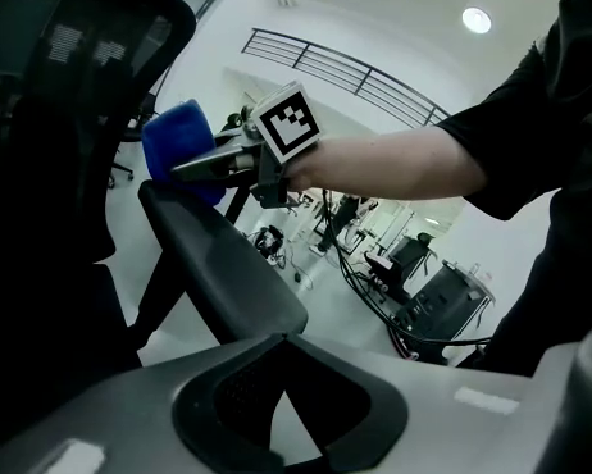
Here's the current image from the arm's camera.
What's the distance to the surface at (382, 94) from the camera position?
326 cm
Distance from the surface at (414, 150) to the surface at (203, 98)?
526 cm
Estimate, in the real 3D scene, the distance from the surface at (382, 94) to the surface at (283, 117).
449 cm
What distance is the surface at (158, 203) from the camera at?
17 cm
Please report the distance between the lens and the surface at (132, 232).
118 cm
